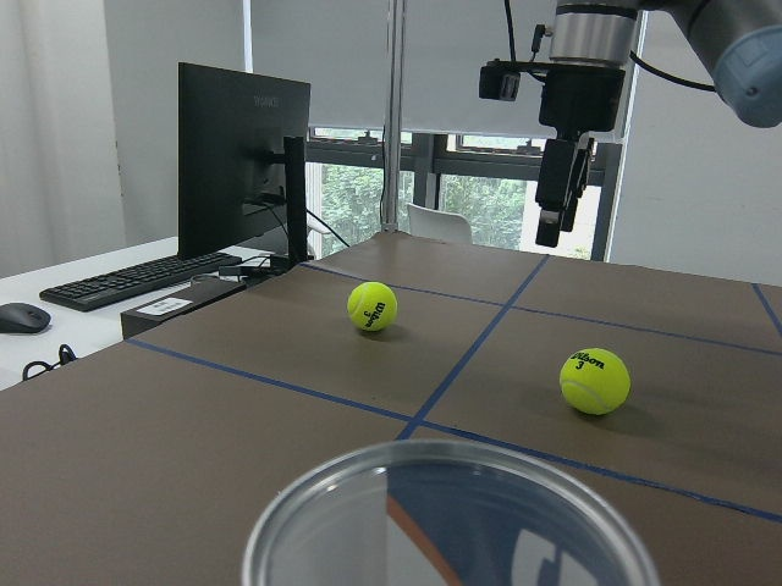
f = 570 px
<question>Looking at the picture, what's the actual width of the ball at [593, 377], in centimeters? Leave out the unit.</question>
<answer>6.8</answer>
